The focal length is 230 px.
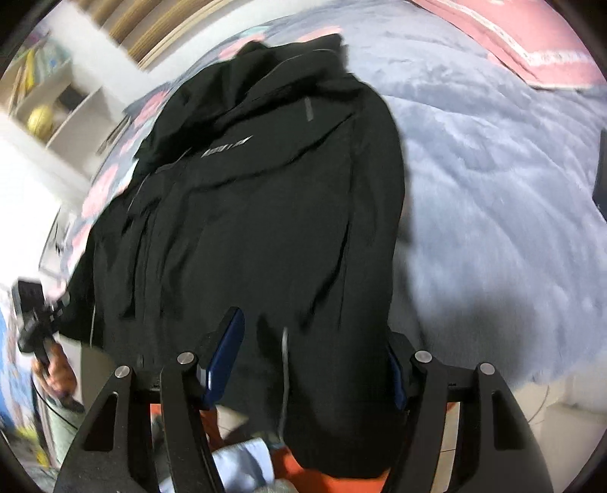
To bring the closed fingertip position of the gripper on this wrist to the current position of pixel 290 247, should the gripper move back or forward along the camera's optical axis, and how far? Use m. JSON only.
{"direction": "forward", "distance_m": 0.027}

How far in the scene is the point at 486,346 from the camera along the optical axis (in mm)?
94

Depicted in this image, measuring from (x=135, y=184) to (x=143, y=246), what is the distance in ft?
0.654

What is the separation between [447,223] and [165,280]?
0.238m

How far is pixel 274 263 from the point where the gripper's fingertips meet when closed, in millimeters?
45

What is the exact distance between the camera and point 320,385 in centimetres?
11.1

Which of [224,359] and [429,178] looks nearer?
[224,359]

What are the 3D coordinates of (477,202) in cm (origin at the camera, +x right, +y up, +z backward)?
(12.3, 3.5, -12.8)

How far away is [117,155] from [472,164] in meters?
1.329

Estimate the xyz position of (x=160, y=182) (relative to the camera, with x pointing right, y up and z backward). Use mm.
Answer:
(-209, 105, -288)

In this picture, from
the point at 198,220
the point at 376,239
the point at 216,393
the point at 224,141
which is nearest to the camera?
the point at 216,393

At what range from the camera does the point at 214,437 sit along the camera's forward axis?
11.8cm

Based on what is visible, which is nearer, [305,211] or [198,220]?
[305,211]

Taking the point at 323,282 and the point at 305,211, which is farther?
the point at 305,211

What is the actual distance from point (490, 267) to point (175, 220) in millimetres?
282

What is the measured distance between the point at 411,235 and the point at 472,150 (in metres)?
0.102

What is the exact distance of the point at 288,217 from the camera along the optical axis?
0.548ft

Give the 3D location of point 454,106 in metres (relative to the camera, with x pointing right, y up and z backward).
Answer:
(0.156, 0.150, -0.167)

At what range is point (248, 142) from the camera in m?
0.233

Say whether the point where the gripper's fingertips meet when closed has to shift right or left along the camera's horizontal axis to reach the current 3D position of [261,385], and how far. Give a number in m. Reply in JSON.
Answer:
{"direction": "left", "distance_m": 0.026}

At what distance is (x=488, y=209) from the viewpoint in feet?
0.400

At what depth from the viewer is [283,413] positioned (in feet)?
0.369

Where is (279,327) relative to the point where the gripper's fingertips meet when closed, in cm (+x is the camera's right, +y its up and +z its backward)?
(-1.5, -0.9, -0.9)

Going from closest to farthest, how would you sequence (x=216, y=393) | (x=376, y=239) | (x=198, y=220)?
(x=216, y=393) → (x=376, y=239) → (x=198, y=220)

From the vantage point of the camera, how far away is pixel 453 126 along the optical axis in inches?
6.24

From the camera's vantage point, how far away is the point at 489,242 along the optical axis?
0.378ft
